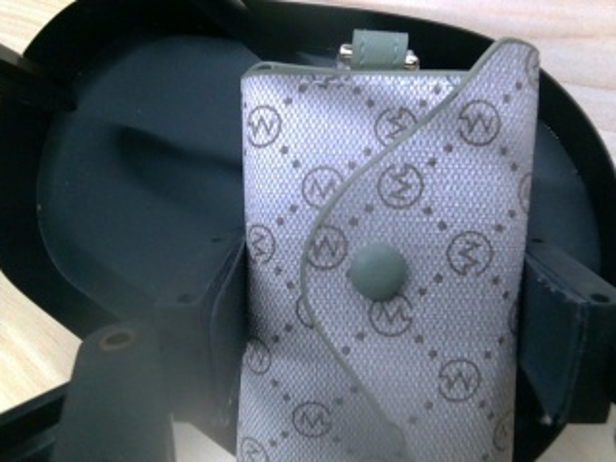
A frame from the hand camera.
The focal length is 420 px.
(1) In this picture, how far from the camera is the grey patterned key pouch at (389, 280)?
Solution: I'd estimate 3.0 inches.
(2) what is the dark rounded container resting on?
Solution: a light wooden surface
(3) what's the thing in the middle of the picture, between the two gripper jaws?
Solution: a small patterned pouch
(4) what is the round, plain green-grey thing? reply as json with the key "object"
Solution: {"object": "snap button"}
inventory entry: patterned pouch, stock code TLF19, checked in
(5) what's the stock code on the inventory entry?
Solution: TLF19
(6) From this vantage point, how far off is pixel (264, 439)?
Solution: It's roughly 3.5 inches from the lens.
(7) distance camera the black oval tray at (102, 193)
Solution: About 9.0 inches from the camera.
